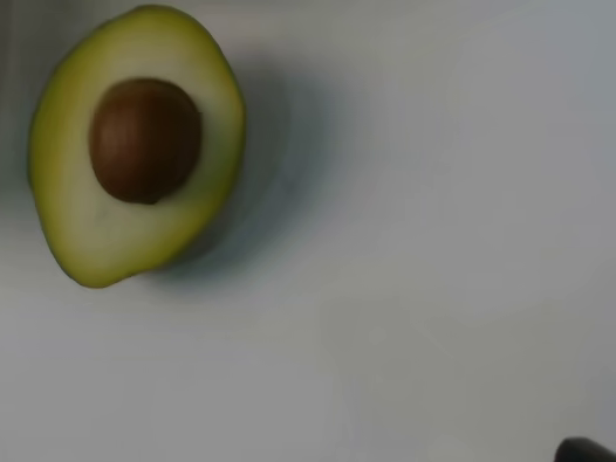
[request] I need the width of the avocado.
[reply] Maybe 0.071 m.
